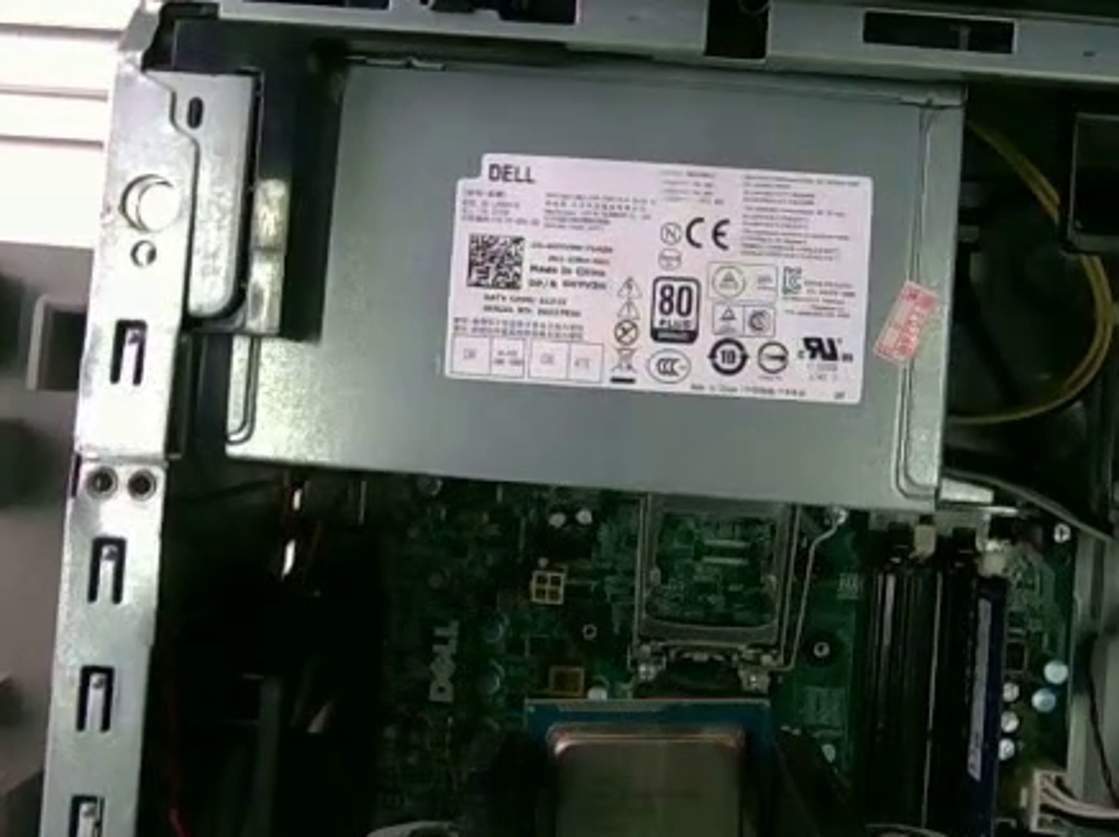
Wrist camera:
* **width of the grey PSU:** 0.106 m.
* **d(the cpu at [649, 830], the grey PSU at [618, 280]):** 0.094 m.
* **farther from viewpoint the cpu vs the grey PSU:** The grey PSU.
